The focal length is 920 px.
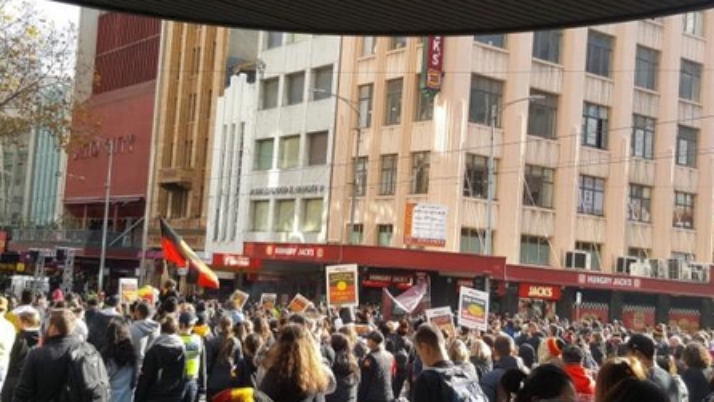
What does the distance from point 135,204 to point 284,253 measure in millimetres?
25603

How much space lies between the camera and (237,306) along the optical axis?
16989 mm

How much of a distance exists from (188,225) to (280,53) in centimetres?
1305

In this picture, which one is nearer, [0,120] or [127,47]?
[0,120]

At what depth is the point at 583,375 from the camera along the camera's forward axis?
796 cm

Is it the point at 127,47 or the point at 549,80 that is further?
the point at 127,47

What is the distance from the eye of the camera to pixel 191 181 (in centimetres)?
5937

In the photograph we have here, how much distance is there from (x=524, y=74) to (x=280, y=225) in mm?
15925

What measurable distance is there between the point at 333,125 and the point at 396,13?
4123cm

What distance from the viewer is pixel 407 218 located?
43.3 metres

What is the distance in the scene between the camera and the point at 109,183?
208 feet

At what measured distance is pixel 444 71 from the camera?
4401cm

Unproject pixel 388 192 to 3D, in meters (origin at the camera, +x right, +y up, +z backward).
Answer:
(1.54, 0.39, -45.63)

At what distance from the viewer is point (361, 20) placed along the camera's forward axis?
8349 mm

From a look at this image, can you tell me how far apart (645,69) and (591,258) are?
11062 mm

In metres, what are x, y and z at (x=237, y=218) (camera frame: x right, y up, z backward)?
(-7.00, -1.04, -54.32)

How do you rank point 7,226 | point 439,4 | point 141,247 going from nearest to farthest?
point 439,4 → point 141,247 → point 7,226

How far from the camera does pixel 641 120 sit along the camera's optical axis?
4929cm

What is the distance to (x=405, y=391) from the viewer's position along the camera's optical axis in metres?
16.7

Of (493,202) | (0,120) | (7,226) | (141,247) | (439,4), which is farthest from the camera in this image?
(7,226)

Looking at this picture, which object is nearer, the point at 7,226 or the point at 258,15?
the point at 258,15

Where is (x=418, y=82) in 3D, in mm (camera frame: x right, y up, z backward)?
(3002, 5763, -45041)

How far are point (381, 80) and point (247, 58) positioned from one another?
548 inches
